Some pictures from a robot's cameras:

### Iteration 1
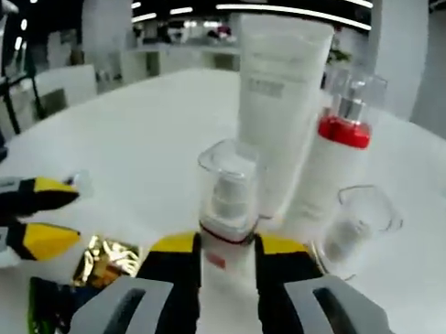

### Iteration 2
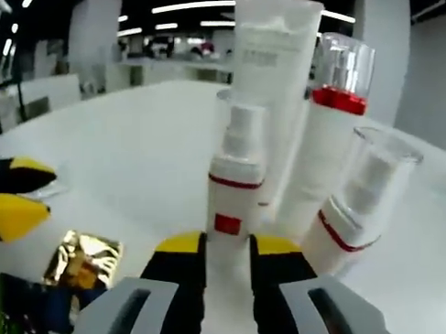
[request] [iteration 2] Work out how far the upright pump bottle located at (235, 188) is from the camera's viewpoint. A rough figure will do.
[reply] 10 cm.
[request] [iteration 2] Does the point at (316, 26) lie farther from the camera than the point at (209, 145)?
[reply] No.
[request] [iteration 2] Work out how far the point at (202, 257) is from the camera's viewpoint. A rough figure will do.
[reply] 9 cm.
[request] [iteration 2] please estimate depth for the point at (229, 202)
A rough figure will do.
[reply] 10 cm.
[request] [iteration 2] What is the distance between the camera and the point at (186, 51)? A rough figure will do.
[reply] 342 cm.
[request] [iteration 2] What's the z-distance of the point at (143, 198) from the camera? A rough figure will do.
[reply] 19 cm.
